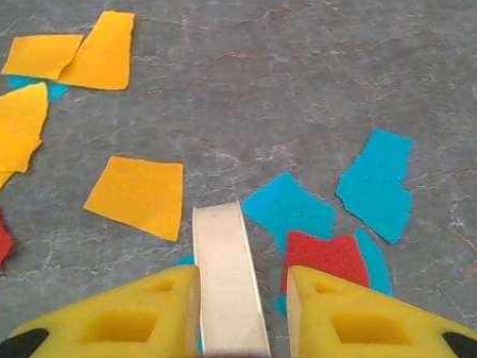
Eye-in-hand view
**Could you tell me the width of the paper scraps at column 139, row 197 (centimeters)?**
5.7 centimeters

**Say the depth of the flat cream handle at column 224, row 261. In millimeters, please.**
161 millimeters

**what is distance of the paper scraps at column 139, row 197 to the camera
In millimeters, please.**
266 millimeters

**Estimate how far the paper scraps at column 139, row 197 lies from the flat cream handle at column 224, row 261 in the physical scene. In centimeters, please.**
12.1 centimeters

